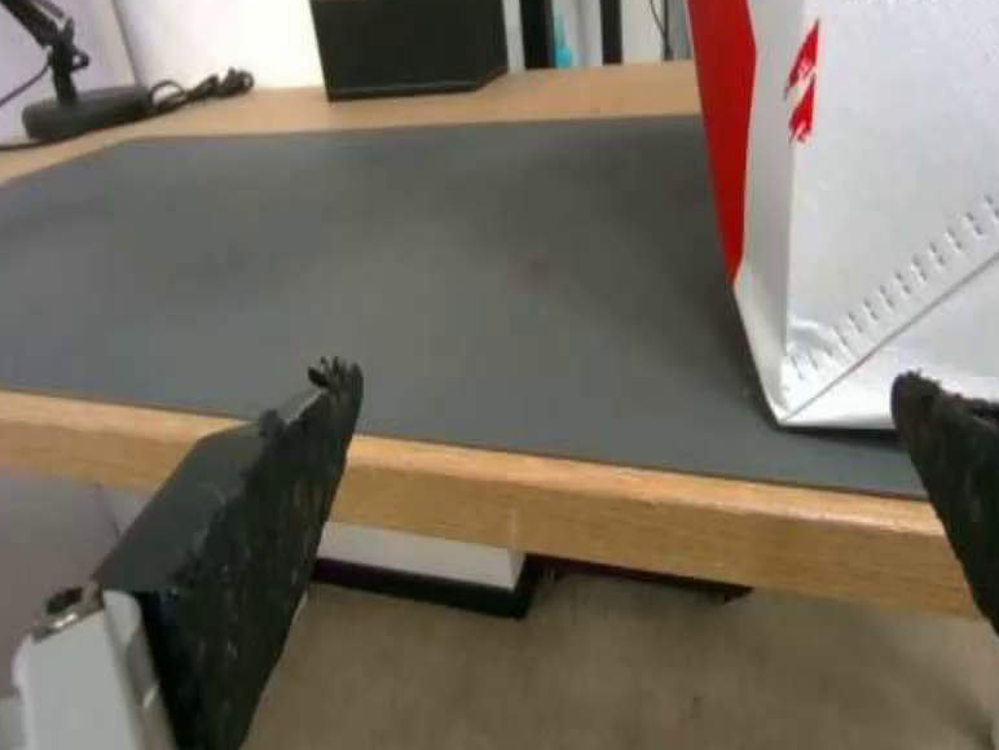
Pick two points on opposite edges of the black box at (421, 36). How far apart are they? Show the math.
Physical size ~ 22.7 cm
Edge pixels: (318, 50), (504, 26)
Size in pixels = sqrt((504 - 318)**2 + (50 - 26)**2) = 188 px
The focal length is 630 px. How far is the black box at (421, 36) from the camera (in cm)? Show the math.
Distance = focal length * physical size / size in pixels = 630 * 22.7 / 188 = 76.1 cm
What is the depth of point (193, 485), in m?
0.086
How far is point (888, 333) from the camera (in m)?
0.201
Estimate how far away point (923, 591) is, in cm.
20.4
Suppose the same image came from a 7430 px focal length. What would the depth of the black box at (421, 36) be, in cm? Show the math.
Distance = focal length * physical size / size in pixels = 7430 * 22.7 / 188 = 897.1 cm
